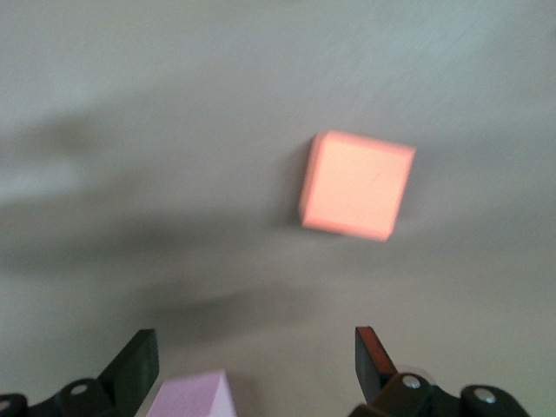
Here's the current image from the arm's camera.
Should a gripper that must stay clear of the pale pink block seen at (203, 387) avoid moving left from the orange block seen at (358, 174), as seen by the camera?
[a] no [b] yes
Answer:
b
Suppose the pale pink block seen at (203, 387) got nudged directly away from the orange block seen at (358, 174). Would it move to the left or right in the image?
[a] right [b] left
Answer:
b
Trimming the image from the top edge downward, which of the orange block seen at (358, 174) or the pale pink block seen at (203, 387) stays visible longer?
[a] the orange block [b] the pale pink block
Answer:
b
